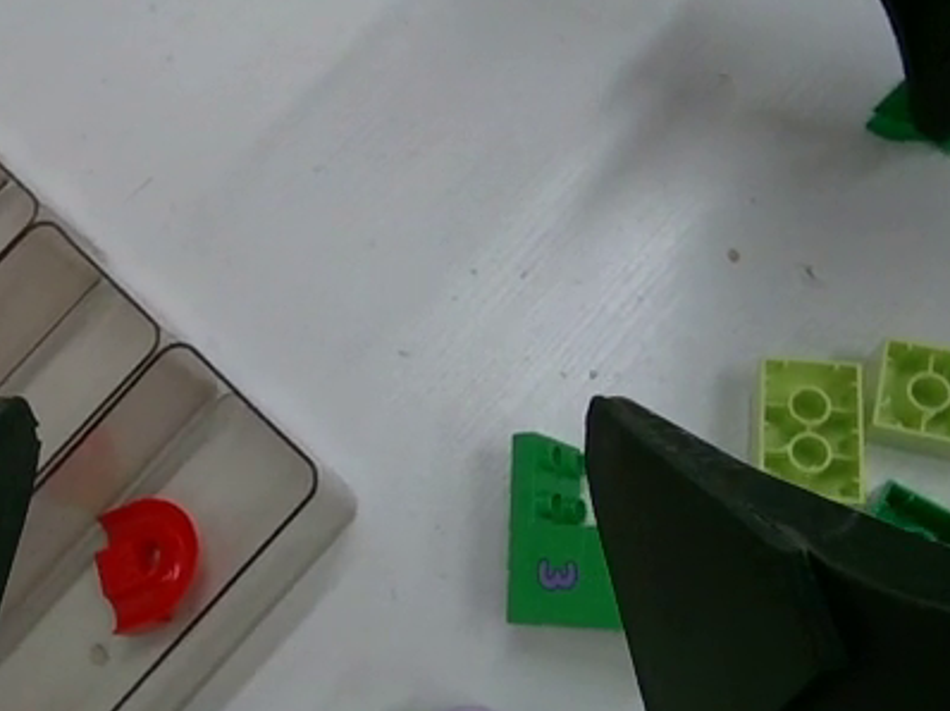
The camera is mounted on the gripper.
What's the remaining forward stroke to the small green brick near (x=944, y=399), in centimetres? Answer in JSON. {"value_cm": 8.7}
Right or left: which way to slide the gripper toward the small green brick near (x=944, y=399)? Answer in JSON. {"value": "right"}
